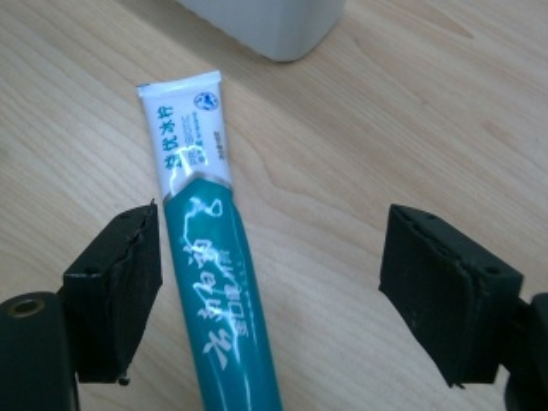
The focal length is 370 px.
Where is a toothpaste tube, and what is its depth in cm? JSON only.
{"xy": [182, 103], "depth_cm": 19.1}
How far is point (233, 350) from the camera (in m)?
0.14
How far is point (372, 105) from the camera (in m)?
0.21
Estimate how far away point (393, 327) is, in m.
0.17
